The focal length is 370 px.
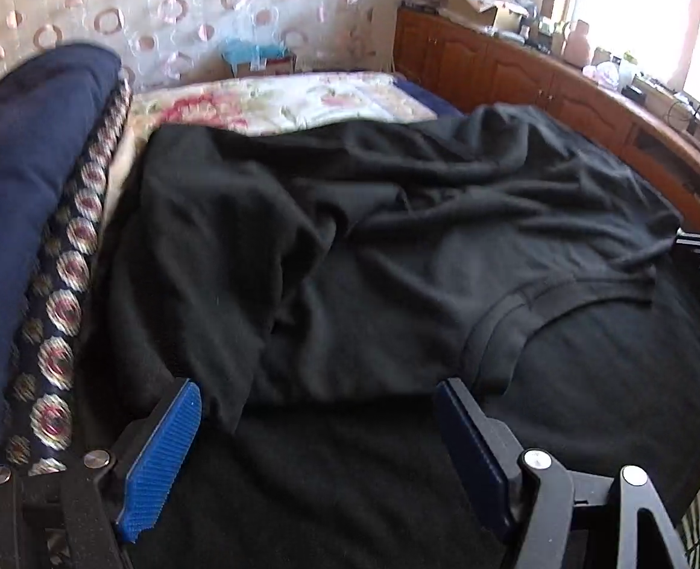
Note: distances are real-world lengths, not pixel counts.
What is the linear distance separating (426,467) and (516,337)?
0.270ft

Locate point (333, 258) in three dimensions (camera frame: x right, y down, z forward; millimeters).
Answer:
(-8, -13, 193)

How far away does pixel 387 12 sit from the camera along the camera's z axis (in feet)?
5.592

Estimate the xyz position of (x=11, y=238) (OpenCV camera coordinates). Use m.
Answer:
(-0.098, -0.014, 0.074)

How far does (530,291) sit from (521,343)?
40 millimetres

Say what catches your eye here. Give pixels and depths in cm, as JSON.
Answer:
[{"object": "black garment", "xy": [384, 247], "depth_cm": 20.7}, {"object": "wooden cabinet", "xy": [505, 67], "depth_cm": 132.6}, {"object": "floral bedcover", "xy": [296, 101], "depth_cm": 100.8}]

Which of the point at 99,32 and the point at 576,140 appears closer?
the point at 576,140

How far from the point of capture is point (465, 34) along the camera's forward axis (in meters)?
1.427

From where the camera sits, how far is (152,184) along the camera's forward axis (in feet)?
0.581

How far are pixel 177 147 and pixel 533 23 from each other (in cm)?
192.6

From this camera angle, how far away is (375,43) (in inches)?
71.39

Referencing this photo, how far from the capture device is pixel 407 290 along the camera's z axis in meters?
0.184

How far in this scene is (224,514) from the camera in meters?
0.109

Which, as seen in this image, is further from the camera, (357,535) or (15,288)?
(357,535)

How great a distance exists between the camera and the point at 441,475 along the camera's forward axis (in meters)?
0.123

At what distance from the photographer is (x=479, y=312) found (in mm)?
180

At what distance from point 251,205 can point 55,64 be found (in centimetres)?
15.9

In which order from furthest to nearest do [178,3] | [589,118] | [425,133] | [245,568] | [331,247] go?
[178,3], [589,118], [425,133], [331,247], [245,568]
